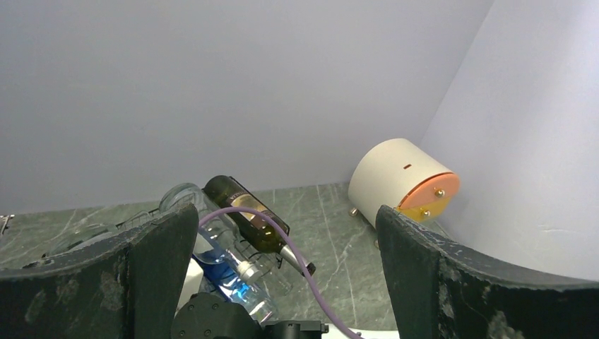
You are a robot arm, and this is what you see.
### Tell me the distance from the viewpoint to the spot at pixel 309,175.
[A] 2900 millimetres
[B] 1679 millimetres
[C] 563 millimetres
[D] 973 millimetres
D

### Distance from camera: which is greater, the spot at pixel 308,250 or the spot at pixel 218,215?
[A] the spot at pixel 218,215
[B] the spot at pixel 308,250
B

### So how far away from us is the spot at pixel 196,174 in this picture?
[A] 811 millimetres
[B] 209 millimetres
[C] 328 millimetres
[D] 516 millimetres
A

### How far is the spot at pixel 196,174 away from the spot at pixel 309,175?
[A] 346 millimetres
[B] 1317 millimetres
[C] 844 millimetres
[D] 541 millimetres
A

